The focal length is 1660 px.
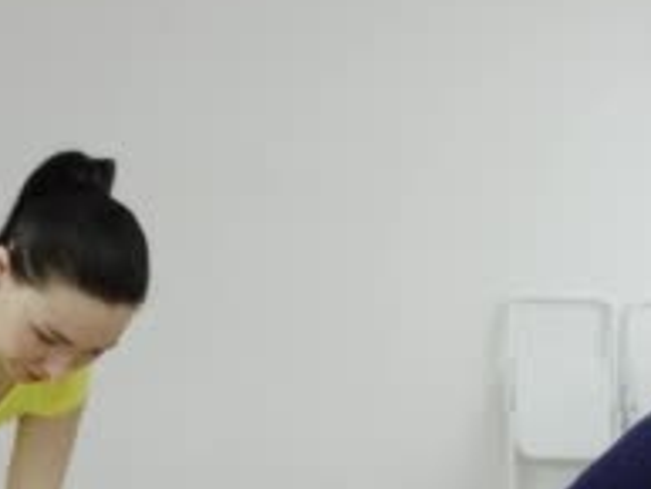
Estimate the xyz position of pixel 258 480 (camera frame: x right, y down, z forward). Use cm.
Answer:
(-25, 89, 621)

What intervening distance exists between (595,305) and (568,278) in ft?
0.49

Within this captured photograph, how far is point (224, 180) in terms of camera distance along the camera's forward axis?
6343 millimetres

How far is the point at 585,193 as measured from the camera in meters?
6.48

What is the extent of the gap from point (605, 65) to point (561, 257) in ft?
2.55

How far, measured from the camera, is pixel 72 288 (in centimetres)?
155

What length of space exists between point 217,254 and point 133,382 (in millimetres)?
582

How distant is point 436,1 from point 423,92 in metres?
0.36

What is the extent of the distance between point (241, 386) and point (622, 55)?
198 centimetres

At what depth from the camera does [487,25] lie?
6546 mm

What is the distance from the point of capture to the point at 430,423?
6324 millimetres

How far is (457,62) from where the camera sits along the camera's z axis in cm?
652

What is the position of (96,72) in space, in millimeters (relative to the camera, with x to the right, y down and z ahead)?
(-863, -644, 6336)

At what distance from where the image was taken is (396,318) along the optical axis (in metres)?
6.37

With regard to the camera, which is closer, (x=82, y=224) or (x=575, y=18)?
(x=82, y=224)

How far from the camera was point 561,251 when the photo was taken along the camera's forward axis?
6.45 m

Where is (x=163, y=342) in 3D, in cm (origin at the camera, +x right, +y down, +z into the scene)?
(-61, 37, 623)

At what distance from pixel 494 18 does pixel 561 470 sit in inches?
70.2

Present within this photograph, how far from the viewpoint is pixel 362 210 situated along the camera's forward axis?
6405mm

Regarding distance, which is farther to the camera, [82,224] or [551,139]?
[551,139]
